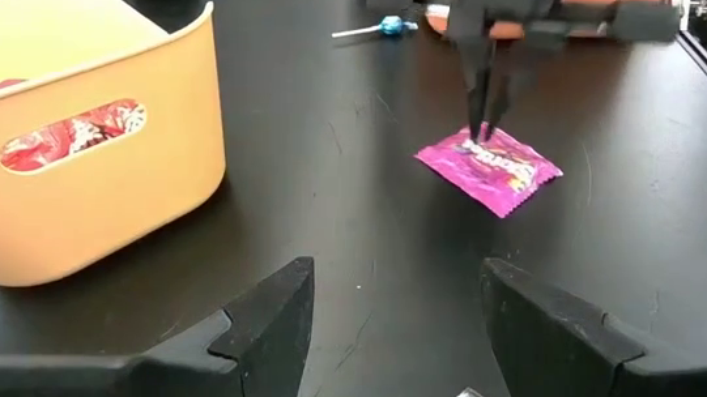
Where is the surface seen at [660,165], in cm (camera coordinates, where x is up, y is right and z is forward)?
(2.5, 23.1, 31.2)

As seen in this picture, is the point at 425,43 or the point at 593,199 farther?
the point at 425,43

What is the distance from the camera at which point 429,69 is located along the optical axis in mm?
417

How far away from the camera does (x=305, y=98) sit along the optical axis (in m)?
0.383

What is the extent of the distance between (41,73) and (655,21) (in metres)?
0.476

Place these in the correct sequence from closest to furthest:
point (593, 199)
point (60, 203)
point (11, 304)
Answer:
point (60, 203) < point (11, 304) < point (593, 199)

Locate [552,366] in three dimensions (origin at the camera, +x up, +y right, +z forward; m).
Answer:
(-0.029, 0.034, 0.072)

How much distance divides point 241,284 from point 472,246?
0.460ft

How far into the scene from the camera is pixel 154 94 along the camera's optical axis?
0.207 meters

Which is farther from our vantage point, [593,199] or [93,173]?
[593,199]

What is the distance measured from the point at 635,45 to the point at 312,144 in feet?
1.237

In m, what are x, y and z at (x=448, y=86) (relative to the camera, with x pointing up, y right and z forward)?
(0.104, 0.089, 0.394)

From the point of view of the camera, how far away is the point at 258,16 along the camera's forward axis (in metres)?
0.515

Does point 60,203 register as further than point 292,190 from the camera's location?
No

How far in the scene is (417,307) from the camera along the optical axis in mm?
230

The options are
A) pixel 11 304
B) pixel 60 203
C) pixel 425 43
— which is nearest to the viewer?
pixel 60 203

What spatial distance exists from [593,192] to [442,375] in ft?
0.584

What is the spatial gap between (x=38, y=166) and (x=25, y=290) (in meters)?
0.092

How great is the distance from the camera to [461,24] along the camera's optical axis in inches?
10.43

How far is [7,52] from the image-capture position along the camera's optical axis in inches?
14.41

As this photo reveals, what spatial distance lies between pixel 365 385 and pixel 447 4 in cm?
24.4

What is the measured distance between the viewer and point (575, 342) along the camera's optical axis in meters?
0.065

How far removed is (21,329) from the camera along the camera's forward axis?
224 mm
